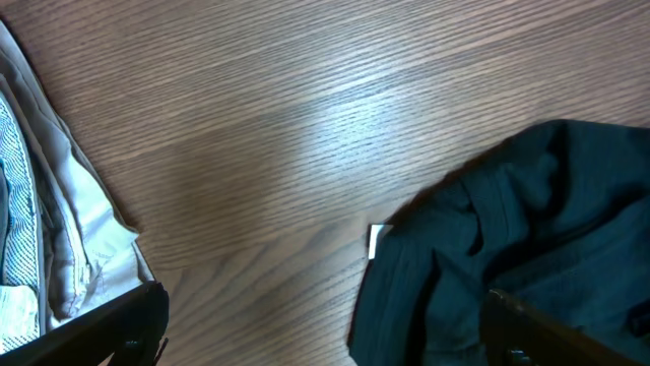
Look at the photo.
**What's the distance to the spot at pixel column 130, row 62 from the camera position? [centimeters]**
Approx. 22.8 cm.

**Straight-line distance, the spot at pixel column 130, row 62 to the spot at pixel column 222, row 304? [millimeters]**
Approx. 188 mm.

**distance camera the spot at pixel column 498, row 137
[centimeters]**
Approx. 25.1 cm.

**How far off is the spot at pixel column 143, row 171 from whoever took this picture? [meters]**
Approx. 0.238 m.

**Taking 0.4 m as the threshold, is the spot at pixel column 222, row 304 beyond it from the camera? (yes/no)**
No.

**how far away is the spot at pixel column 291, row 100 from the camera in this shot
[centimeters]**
Approx. 23.9 cm.

